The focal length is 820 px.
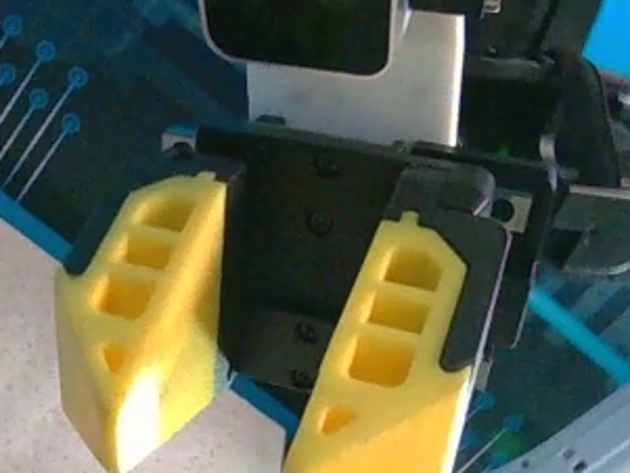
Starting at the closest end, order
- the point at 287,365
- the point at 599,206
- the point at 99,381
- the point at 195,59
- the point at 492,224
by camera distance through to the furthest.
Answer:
the point at 99,381 < the point at 492,224 < the point at 287,365 < the point at 599,206 < the point at 195,59

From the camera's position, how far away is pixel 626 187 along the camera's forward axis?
289 millimetres

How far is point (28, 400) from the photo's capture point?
0.53 m

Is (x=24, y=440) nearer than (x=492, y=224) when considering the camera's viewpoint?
No

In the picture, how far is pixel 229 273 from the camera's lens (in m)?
0.20

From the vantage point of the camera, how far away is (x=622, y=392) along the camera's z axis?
49.4cm

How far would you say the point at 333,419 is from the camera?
140 millimetres

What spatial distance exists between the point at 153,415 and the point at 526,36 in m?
0.17

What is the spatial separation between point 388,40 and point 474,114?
11.7cm

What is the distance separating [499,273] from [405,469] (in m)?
0.04

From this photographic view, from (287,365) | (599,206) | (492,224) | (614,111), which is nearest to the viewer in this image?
(492,224)

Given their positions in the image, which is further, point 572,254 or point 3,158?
point 3,158

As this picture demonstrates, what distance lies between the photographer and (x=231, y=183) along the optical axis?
184 millimetres

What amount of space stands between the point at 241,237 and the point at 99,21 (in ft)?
1.95

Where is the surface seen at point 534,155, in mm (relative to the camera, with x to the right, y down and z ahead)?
(71, -26, 277)

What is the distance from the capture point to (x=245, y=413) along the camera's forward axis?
73.5 centimetres

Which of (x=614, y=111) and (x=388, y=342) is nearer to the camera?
(x=388, y=342)

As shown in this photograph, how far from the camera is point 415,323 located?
0.512ft

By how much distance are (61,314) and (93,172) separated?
641 mm

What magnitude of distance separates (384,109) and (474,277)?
6.3 centimetres

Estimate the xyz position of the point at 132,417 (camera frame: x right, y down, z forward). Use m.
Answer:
(-0.033, 0.033, 0.146)

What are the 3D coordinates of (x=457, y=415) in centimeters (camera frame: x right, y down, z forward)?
(2.5, 3.2, 14.5)

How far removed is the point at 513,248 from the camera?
194 mm
